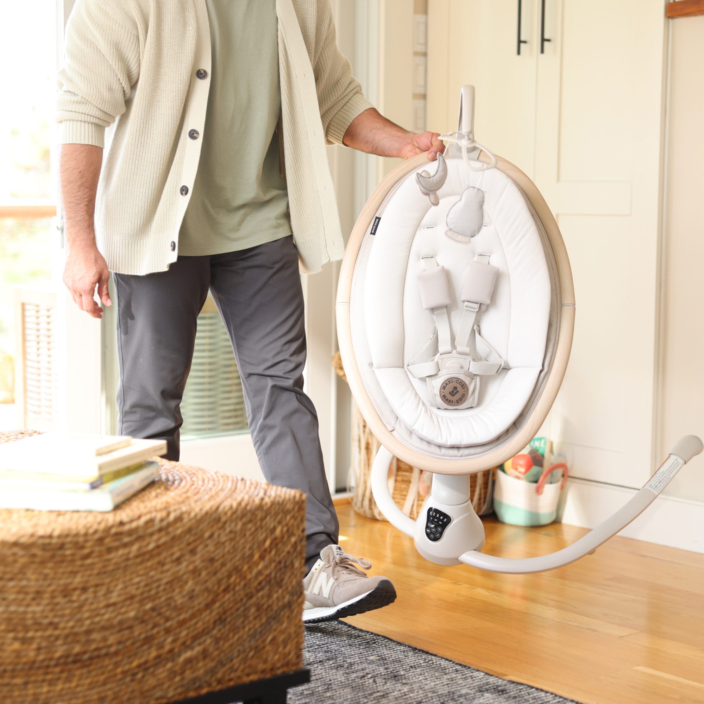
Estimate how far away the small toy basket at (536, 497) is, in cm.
463.2
